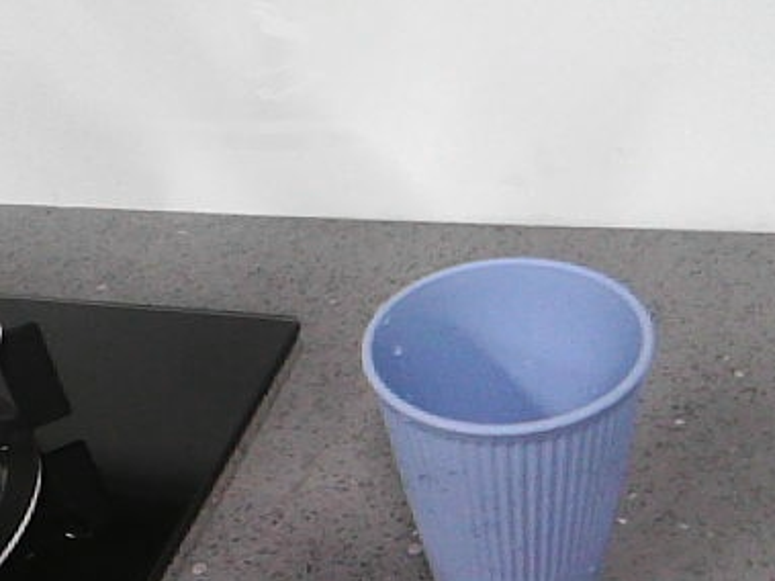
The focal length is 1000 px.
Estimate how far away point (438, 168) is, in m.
0.53
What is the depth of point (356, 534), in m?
0.38
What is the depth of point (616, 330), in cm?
29.6
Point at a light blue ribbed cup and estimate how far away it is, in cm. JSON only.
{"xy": [506, 367], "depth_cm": 33.2}
